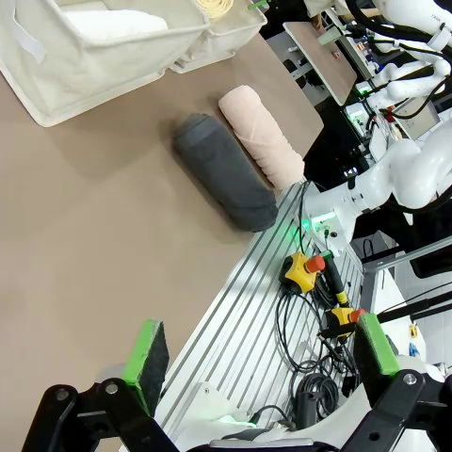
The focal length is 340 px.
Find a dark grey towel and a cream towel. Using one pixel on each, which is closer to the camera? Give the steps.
Dark grey towel: pixel (222, 169), depth ≈ 48.7 cm
Cream towel: pixel (262, 137), depth ≈ 62.3 cm
Compare the depths: 48.7 < 62.3
Closer: dark grey towel
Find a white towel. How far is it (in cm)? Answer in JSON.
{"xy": [114, 20], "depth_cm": 38.7}
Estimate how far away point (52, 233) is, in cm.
31.5
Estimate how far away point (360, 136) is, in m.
1.912
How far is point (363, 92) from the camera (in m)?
2.059
